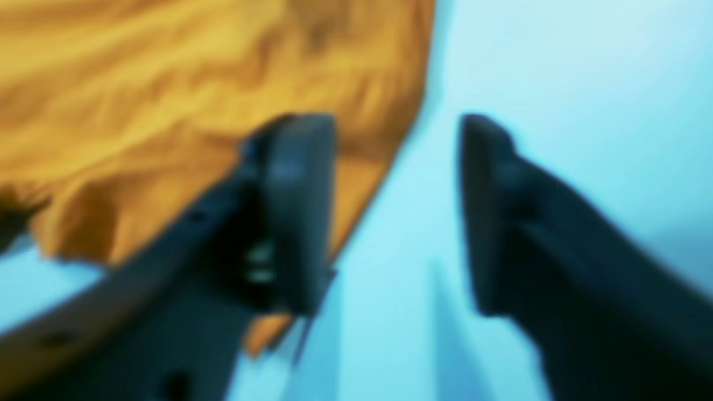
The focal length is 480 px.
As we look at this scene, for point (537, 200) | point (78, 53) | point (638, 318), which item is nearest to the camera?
point (638, 318)

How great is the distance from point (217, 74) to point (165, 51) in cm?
3.1

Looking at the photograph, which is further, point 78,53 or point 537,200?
point 78,53

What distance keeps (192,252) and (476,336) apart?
12.4 centimetres

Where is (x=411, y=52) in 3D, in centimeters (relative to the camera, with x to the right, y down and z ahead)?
(2.1, -5.7, 18.0)

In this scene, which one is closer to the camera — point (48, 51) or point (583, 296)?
point (583, 296)

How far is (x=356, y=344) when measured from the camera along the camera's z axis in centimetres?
18.6

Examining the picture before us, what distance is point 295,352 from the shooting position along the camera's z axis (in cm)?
19.4

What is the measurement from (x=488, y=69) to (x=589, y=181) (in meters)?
0.054

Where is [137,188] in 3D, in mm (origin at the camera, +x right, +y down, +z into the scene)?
(-93, -6, 212)

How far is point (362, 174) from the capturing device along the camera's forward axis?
0.606ft

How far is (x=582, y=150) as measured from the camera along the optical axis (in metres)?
0.161

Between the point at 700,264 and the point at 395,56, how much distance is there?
127 millimetres

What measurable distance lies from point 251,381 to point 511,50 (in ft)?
0.538

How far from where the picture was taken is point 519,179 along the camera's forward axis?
0.081 m

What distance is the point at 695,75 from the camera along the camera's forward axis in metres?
0.149

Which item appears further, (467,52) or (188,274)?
(467,52)

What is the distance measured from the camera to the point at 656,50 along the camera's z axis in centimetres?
15.4

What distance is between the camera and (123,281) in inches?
2.80

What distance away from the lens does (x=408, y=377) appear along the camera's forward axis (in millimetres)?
179

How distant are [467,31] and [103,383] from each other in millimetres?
162

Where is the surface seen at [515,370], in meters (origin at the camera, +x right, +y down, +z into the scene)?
(0.055, 0.059, 0.166)

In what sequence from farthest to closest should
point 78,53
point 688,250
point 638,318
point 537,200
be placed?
point 78,53 > point 688,250 > point 537,200 > point 638,318
